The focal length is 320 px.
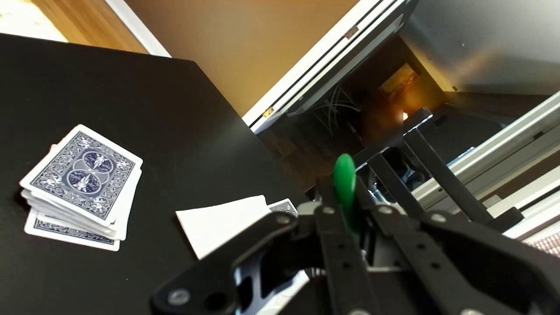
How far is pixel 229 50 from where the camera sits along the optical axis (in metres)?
2.304

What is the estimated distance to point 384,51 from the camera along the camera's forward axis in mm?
5019

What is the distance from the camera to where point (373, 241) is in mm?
125

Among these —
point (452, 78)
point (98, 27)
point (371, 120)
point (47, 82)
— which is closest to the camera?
point (47, 82)

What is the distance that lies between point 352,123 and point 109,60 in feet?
17.332

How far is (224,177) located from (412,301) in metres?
0.378

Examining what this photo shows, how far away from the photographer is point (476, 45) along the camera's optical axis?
3495 millimetres

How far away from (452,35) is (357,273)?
4.389m

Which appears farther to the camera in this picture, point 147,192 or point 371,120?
point 371,120

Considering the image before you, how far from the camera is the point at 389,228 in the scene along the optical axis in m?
0.111

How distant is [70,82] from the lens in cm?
33.9

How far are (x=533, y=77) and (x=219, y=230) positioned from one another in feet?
12.643

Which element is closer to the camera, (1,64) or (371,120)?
(1,64)

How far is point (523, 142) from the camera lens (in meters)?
2.745

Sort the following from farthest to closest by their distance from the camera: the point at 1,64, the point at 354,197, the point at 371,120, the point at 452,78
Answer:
the point at 371,120
the point at 452,78
the point at 1,64
the point at 354,197

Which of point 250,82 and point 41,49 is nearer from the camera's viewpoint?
point 41,49

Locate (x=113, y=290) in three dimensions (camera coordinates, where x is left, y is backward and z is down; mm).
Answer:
(122, -233, 95)

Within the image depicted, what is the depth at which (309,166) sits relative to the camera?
367.2cm

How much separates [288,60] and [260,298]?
7.339 ft

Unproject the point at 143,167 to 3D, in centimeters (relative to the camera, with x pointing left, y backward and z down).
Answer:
(14.6, -33.8, 0.8)

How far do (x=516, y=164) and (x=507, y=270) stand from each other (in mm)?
3279

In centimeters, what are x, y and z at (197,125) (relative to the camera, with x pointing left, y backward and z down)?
(12.7, -48.2, -5.2)

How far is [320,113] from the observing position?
5572mm
